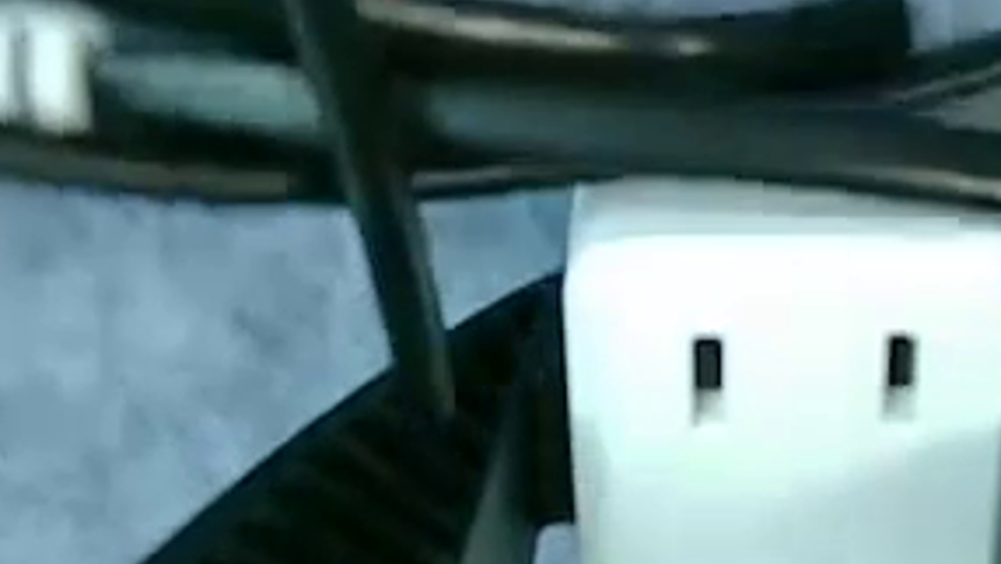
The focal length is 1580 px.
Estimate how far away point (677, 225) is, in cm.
10.6
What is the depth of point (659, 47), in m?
0.110
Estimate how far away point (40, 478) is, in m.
0.128
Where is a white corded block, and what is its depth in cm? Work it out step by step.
Position in the image: (799, 366)
Endpoints: (579, 491), (997, 533)
Span in pixels = √((997 - 579)² + (533 - 491)²) = 420 px
True span ≈ 3.0 cm
Depth = focal length · true span / span in pixels = 1580 · 3.0 / 420 = 11.3 cm
